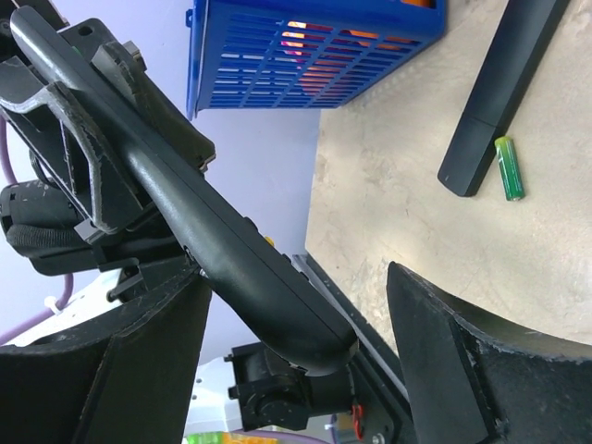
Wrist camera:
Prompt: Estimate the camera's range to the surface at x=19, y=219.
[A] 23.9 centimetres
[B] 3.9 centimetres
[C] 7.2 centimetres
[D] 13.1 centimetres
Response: [A]

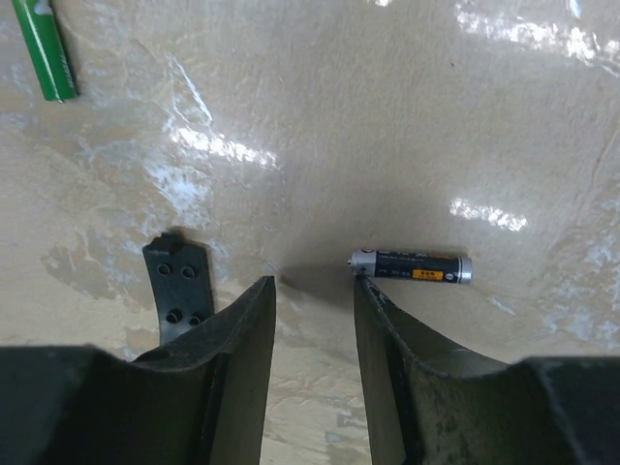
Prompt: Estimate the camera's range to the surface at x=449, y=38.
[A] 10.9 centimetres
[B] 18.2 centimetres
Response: [A]

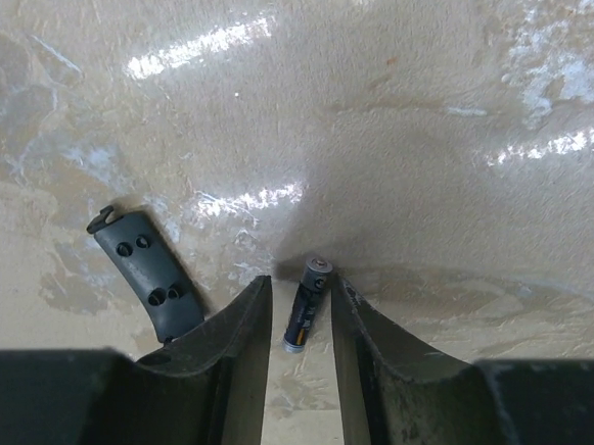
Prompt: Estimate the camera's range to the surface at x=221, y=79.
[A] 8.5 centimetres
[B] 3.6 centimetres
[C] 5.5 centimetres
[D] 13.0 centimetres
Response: [D]

